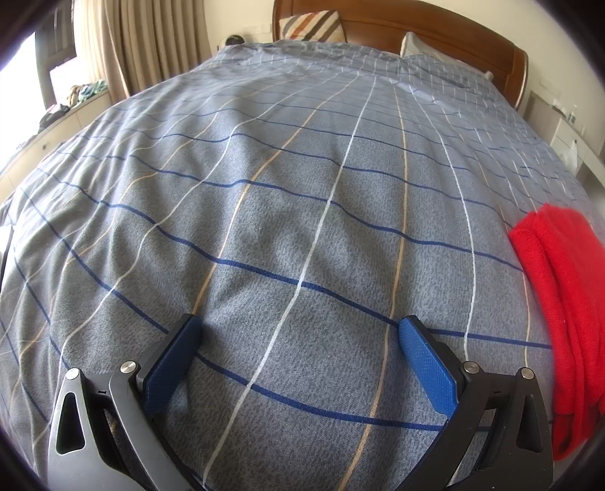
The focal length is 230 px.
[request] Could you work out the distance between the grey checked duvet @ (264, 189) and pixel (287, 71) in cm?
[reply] 47.8 cm.
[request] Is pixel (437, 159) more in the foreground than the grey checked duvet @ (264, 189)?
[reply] Nope.
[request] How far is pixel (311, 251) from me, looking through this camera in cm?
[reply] 10.8 cm.
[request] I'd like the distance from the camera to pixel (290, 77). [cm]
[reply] 37.2 cm.
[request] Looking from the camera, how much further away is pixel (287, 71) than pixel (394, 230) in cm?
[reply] 30.9 cm.
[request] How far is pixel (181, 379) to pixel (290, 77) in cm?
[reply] 49.7 cm.
